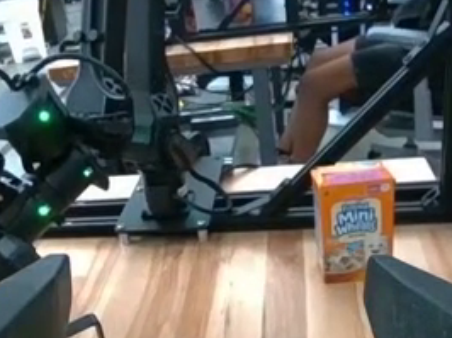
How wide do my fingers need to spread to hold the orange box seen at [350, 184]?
0.08 m

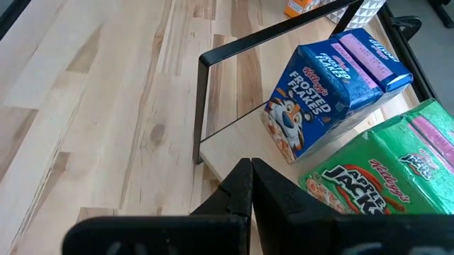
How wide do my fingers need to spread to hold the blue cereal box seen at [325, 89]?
0.07 m

